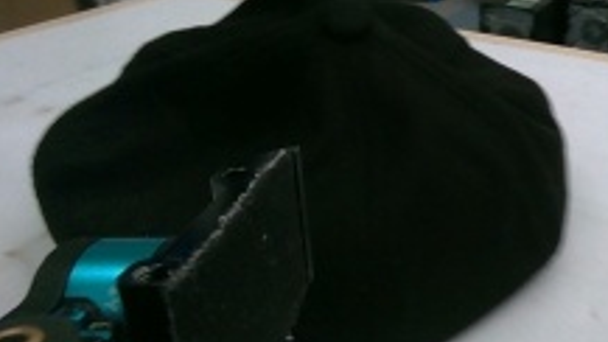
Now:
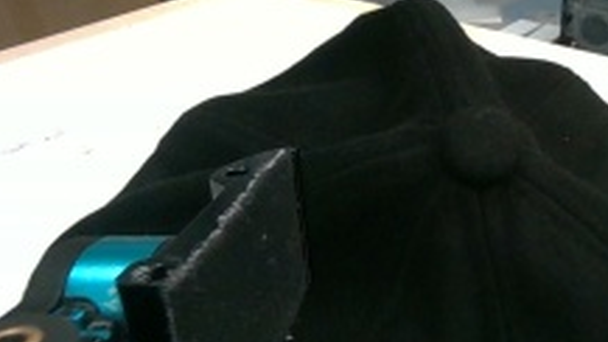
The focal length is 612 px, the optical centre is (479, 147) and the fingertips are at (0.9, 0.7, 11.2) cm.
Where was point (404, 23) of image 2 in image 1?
out of view
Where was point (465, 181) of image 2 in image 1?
[334, 37]
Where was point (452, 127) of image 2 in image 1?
[327, 8]
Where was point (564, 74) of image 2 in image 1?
[429, 14]
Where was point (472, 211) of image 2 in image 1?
[340, 57]
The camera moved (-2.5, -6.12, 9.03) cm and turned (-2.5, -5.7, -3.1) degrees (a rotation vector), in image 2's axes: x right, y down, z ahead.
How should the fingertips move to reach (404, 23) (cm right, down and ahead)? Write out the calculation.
In image 1: out of view, so can't triangulate
Depth by eye ~ 21.1 cm
Right of the camera = (x - centre x) * depth / focal length = (404 - 479) * 21.1 / 612 = -2.6 cm
Down from the camera = (y - centre y) * depth / focal length = (23 - 147) * 21.1 / 612 = -4.3 cm
From the fingertips = (right, down, depth) - fingertips = (-2.6, -4.3, 21.1) - (0.9, 0.7, 11.2) = (-3.5, -5.0, 9.9) cm
Between the fingers? no
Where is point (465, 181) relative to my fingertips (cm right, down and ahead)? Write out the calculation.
In image 1: (334, 37)
Lens distortion: small
Corrected for the turn = (334, 37) rotated by (2.5, 5.7, 3.1) degrees = (403, 5)
Parallax in y = 5 - 181 = -176 px
Pixels from centre = 5 - 147 = -142 px
Depth = (focal length * move down - pixels from centre * move ahead) / parallax = (612 * (-6.12) - (-142) * 9.03) / (-176) = (-3745.44 - (-1282.26)) / (-176) = -2463.18 / (-176) = 14.0 cm
Right of the camera = (x - centre x) * depth / focal length = (465 - 479) * 14.0 / 612 = -0.3 cm
Down from the camera = (y - centre y) * depth / focal length = (181 - 147) * 14.0 / 612 = 0.8 cm
From the fingertips = (right, down, depth) - fingertips = (-0.3, 0.8, 14.0) - (0.9, 0.7, 11.2) = (-1.2, 0.1, 2.8) cm
Between the fingers? no
